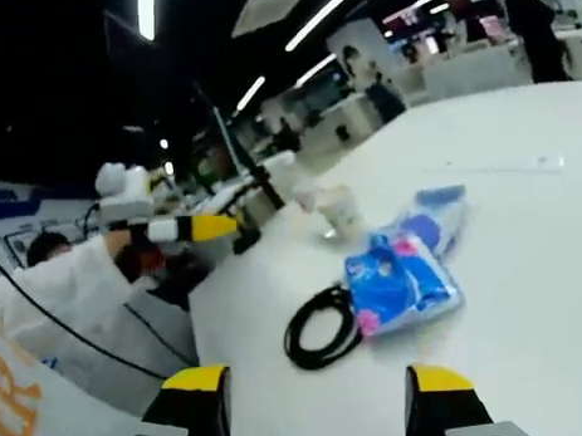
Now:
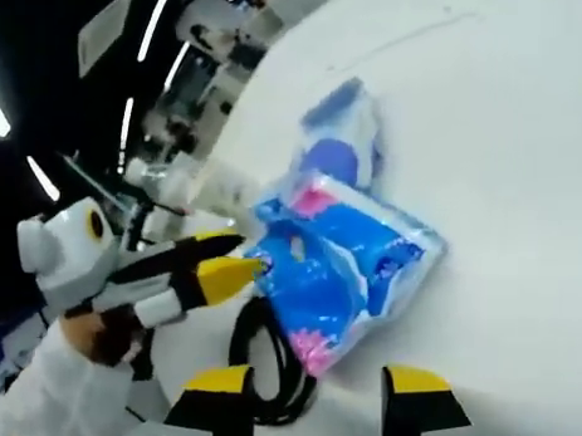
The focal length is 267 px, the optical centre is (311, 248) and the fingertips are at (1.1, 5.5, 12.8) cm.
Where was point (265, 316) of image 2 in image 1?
[339, 299]
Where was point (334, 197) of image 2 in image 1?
[418, 252]
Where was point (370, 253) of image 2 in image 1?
[426, 288]
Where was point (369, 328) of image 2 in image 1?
[409, 319]
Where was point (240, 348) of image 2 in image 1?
[305, 313]
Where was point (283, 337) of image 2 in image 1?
[348, 314]
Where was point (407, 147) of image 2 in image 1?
[471, 244]
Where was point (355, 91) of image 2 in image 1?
[457, 194]
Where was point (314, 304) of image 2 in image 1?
[381, 301]
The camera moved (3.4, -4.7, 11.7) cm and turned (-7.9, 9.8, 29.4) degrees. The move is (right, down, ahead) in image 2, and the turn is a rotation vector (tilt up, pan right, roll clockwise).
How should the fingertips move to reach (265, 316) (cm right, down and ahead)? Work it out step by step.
Same point in image 1: (339, 299)
Lens distortion: small
With the camera's turn undone = (339, 299) rotated by (7.9, -9.8, -29.4) degrees = (307, 254)
Shift in y = 254 - 316 = -62 px
Pixels from centre = 254 - 248 = 6 px
Depth = (focal length * move down - pixels from centre * move ahead) / shift = (267 * (-4.7) - 6 * 11.7) / (-62) = (-1254.9 - 70.2) / (-62) = -1325.1 / (-62) = 21.4 cm
Right of the camera ≈ -3.8 cm
Down from the camera ≈ 5.5 cm
Offset = (right, down, depth) - fingertips = (-3.8, 5.5, 21.4) - (1.1, 5.5, 12.8) = (-4.9, 0.0, 8.6) cm
If I closed now, would that point be between the fingertips? no
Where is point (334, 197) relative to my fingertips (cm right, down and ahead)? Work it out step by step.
Same point in image 1: (418, 252)
Lens distortion: too large to triangulate
Depth by eye ≈ 19.3 cm
Right of the camera = (x - centre x) * depth / focal length = (334 - 311) * 19.3 / 267 = 1.7 cm
Down from the camera = (y - centre y) * depth / focal length = (197 - 248) * 19.3 / 267 = -3.7 cm
Offset = (right, down, depth) - fingertips = (1.7, -3.7, 19.3) - (1.1, 5.5, 12.8) = (0.6, -9.2, 6.5) cm
If I closed now, would that point be between the fingertips? no
